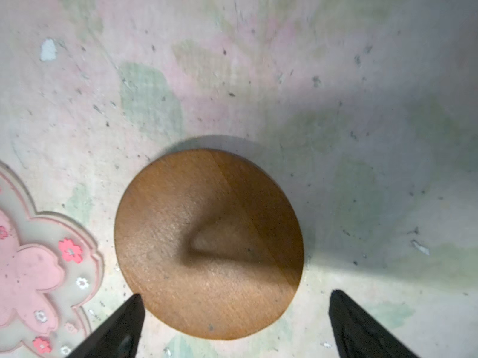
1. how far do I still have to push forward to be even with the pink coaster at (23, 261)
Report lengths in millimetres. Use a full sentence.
For the fingertips to be even with the pink coaster at (23, 261), the arm must advance 47 millimetres.
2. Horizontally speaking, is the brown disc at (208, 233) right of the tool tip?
no
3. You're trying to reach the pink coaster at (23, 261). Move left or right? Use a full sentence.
Relative to the gripper, the pink coaster at (23, 261) is on the left.
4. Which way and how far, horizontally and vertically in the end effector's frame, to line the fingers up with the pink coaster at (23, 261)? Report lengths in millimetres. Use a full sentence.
Move the gripper 150 millimetres to the left and 23 millimetres down.
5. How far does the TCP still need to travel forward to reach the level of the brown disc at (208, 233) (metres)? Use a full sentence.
The approach-axis offset between the TCP and the brown disc at (208, 233) is 0.026 metres.
